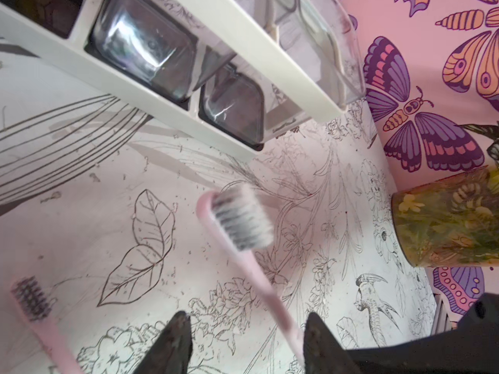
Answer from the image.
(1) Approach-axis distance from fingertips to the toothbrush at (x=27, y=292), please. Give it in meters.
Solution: 0.018 m
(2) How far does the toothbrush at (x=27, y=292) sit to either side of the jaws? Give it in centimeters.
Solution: left: 9.7 cm
